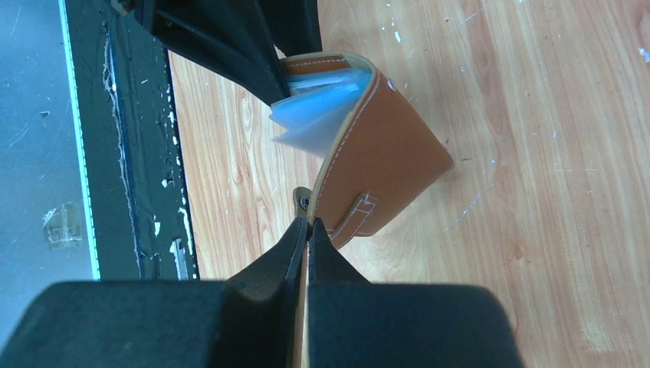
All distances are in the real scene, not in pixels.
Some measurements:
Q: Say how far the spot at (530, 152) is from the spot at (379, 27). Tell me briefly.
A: Around 14.2 centimetres, point to point.
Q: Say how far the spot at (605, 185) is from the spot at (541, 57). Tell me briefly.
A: Around 9.3 centimetres, point to point.
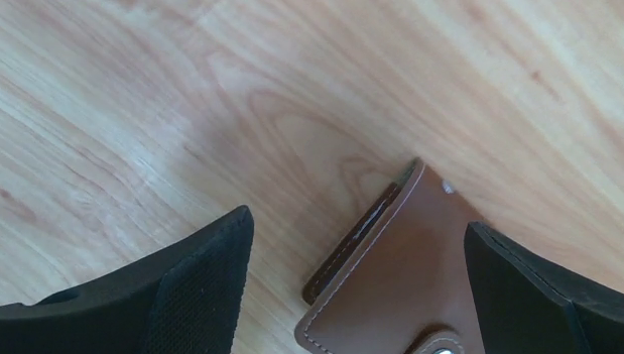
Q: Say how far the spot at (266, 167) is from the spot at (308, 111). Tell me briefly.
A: Around 2.7 centimetres, point to point.
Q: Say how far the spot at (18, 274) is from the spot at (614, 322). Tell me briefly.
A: Around 17.6 centimetres, point to point.
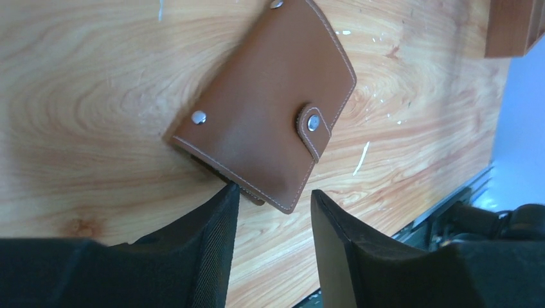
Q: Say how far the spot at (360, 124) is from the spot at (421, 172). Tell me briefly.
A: Around 17.4 centimetres, point to point.
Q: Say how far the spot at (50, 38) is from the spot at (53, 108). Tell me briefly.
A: Around 2.4 centimetres, point to point.
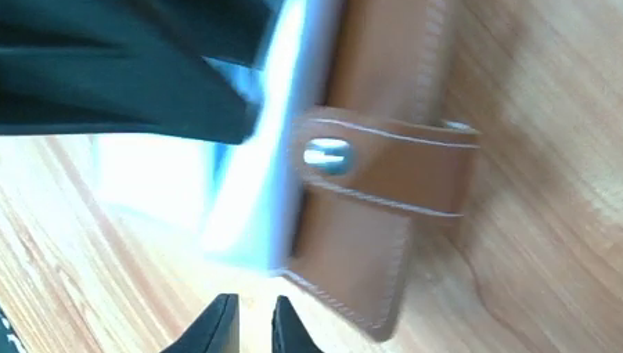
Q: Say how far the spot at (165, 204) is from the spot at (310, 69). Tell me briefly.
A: Around 8.3 centimetres, point to point.
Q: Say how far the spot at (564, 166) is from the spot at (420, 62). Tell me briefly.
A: Around 4.6 centimetres, point to point.
